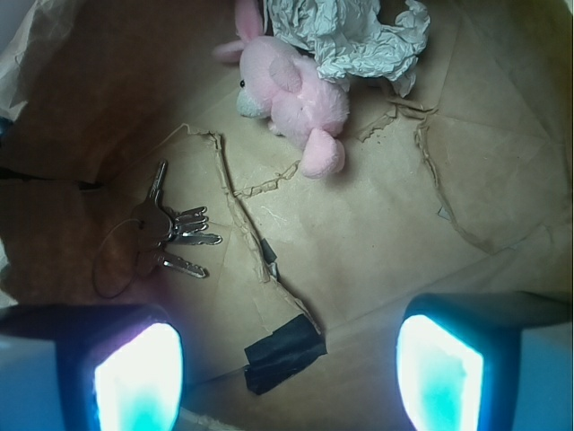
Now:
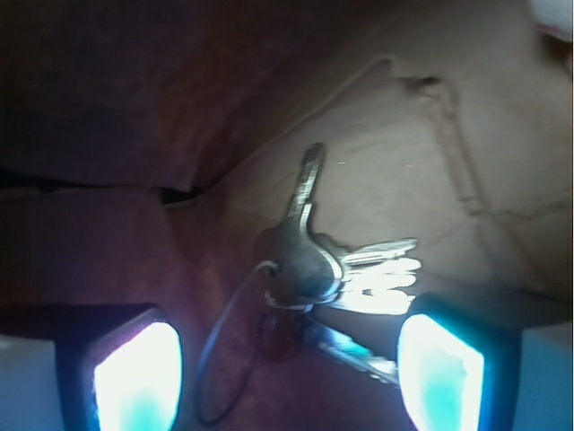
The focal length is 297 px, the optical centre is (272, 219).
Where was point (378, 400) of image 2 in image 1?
[193, 288]
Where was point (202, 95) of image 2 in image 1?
[102, 133]
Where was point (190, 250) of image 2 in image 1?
[95, 217]
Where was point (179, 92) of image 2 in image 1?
[89, 132]
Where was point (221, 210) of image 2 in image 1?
[115, 195]
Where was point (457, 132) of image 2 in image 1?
[222, 158]
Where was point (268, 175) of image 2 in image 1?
[141, 175]
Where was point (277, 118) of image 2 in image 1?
[145, 145]
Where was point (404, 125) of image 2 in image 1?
[202, 153]
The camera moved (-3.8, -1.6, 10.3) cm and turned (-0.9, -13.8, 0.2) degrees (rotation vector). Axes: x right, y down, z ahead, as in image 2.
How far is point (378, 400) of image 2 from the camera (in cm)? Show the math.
Match in image 1: (193, 288)
Lens distortion: too large to triangulate
Depth by eye ≈ 9.0 cm
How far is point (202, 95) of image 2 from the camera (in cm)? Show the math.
Match in image 1: (102, 133)
Lens distortion: too large to triangulate
Depth by eye ≈ 9.3 cm
